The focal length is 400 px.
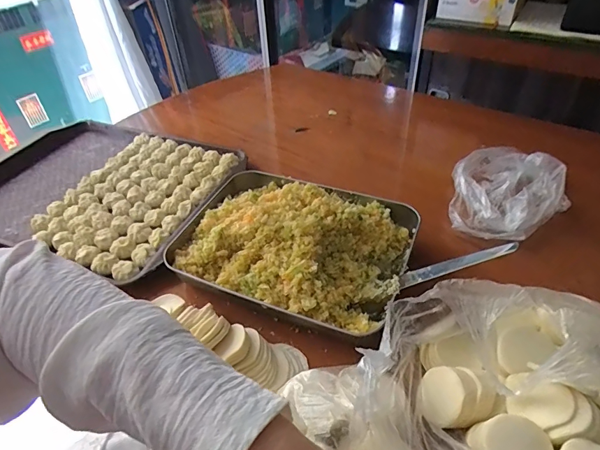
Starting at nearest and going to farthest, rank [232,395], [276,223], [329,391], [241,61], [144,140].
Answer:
[232,395] → [329,391] → [276,223] → [144,140] → [241,61]

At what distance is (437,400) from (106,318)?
25.7 cm

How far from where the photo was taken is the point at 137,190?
0.586 meters

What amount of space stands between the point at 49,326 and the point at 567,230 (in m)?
0.544

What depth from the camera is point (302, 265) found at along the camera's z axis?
1.323 feet

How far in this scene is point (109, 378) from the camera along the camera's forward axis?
0.694 feet

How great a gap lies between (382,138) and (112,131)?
0.505m

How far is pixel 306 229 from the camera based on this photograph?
42.4 centimetres

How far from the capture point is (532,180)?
1.681ft

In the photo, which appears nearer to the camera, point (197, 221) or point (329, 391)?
point (329, 391)

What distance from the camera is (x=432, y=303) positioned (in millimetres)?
356

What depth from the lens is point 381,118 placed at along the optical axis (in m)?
0.766

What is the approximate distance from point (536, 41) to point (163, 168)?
68.7 cm

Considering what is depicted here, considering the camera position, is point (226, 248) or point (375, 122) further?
point (375, 122)

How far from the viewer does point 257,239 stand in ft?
1.423

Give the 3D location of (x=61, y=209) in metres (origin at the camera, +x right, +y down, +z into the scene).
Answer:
(-0.347, -0.023, 0.565)

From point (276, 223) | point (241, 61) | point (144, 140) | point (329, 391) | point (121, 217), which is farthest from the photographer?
point (241, 61)

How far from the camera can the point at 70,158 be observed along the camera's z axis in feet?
2.245

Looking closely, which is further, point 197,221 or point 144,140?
point 144,140

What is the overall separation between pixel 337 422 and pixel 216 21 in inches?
53.06

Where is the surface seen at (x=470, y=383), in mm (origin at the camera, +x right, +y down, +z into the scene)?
(134, 125, 321)

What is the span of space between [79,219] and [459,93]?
0.775 metres

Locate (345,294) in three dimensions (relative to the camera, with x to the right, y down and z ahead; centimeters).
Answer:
(4.7, 7.3, 42.0)
